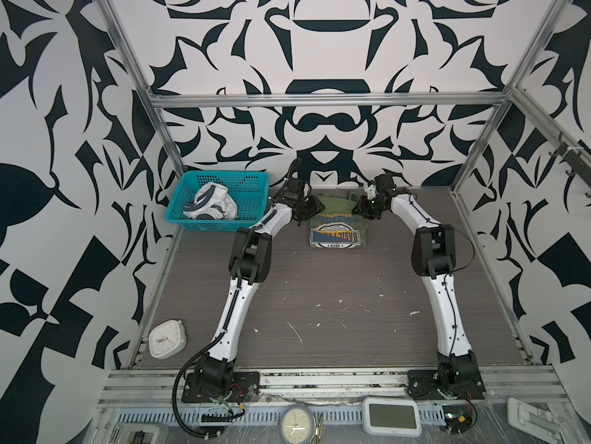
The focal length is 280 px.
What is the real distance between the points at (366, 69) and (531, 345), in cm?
99.7
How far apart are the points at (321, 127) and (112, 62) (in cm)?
66.7
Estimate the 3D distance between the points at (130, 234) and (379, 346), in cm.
83.7
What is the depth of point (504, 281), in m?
0.967
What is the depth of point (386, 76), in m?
0.929
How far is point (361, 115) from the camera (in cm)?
103.1
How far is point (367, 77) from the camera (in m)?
0.916
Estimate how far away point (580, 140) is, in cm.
70.5
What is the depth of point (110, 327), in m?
0.789
